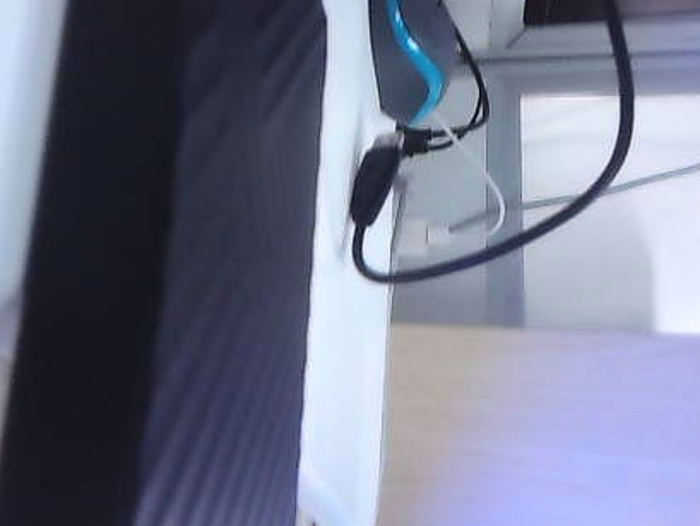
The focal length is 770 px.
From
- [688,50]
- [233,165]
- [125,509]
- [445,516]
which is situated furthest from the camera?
[688,50]

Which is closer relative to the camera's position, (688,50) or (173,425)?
(173,425)

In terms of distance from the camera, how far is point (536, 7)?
1.803ft

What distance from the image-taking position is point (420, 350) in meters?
0.60

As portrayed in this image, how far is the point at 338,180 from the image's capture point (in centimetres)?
28.0

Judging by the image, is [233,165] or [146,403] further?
[233,165]

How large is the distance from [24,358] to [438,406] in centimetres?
53.2

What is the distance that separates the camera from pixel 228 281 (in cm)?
9.6

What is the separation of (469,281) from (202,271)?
26.11 inches

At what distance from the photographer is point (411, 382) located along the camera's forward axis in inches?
23.31

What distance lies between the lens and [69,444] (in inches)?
2.69

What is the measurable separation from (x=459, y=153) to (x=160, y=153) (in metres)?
0.71

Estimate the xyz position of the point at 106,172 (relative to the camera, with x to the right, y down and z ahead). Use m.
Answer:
(-0.024, -0.009, 0.076)

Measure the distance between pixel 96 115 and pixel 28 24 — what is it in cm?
1.0

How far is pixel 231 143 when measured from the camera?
0.10m

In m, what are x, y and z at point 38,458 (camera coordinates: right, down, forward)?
(-0.027, 0.017, 0.068)

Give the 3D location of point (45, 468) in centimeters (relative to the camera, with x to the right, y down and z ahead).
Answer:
(-2.7, 1.8, 6.8)

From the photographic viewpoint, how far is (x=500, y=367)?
588 mm

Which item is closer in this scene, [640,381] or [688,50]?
[640,381]

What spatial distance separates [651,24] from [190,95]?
2.502 feet

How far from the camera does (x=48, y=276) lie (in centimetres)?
7.2

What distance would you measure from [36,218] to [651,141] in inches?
30.23

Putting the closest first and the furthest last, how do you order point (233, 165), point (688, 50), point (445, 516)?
point (233, 165) < point (445, 516) < point (688, 50)
